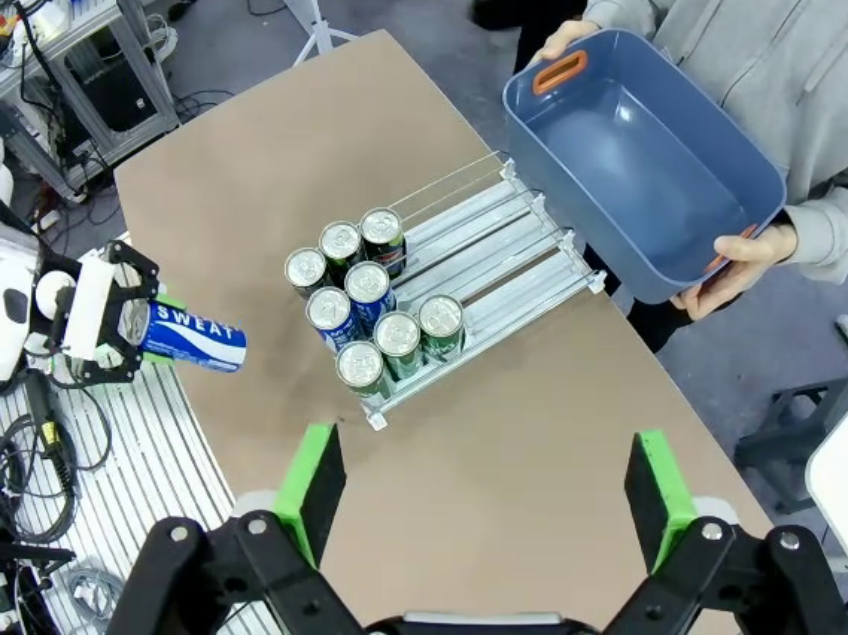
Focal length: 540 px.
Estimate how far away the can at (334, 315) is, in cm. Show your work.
True span ≈ 5.0 cm
Opposite edges: (314, 328), (352, 306)
Span in the image = √((352 - 314)² + (328 - 306)²) = 44 px
Distance from the camera = focal length · true span / span in the image = 540 · 5.0 / 44 = 61.4 cm
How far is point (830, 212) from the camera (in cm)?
49.8
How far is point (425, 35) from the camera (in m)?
2.12
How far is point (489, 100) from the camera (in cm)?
201.0
